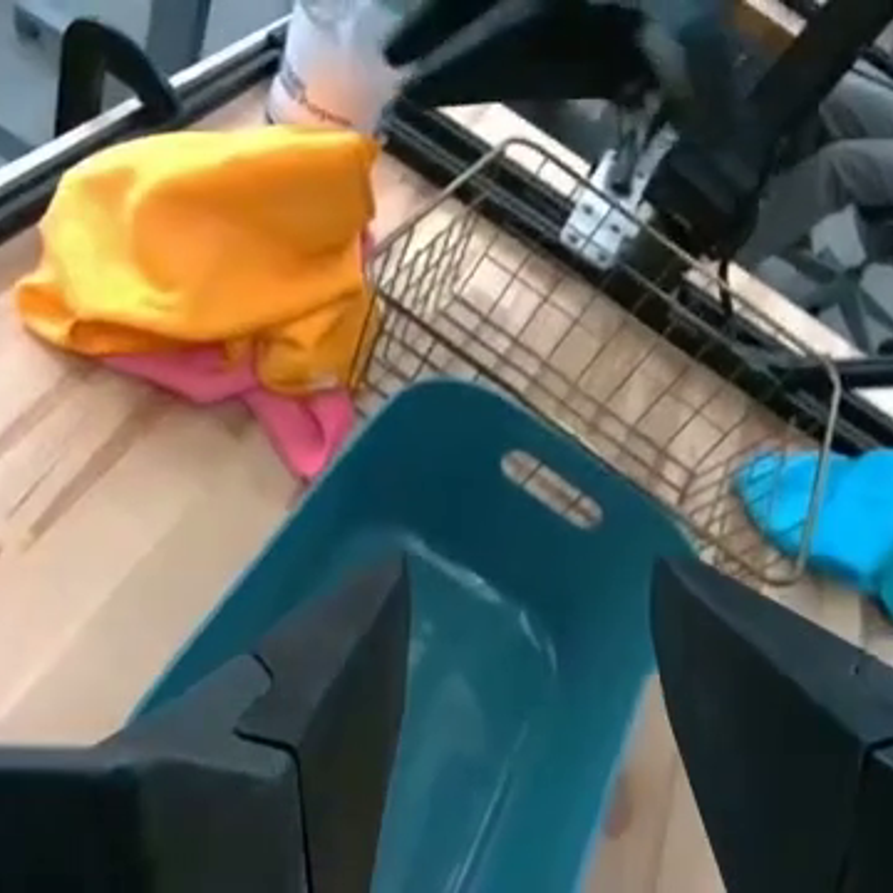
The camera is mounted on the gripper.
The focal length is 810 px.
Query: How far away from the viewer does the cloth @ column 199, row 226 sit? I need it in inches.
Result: It's 17.1in away.
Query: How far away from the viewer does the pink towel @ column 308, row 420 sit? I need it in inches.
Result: It's 19.6in away.
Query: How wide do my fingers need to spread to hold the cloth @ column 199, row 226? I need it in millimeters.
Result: About 115mm across.
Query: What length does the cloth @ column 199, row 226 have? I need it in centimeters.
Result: Best guess, 17.5cm.
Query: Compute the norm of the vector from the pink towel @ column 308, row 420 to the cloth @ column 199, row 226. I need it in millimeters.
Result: I get 129mm.
